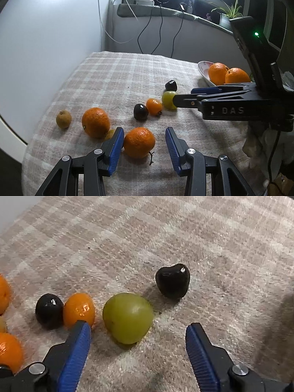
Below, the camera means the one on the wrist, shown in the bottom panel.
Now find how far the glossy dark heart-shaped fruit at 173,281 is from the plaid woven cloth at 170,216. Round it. 9 cm
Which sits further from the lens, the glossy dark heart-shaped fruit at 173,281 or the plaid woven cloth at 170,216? the plaid woven cloth
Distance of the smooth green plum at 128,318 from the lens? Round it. 14 cm
